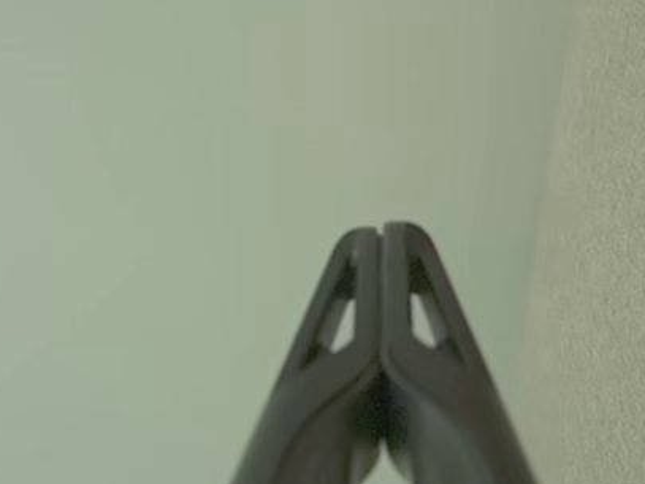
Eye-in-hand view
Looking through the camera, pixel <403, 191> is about 805 millimetres away.
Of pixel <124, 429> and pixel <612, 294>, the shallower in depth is pixel <612, 294>.
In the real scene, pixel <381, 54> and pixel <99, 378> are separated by 502 millimetres, point to point.
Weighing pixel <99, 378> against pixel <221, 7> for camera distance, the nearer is pixel <221, 7>.
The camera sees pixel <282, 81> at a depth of 735 millimetres.
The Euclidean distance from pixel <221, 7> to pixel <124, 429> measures 541 millimetres.
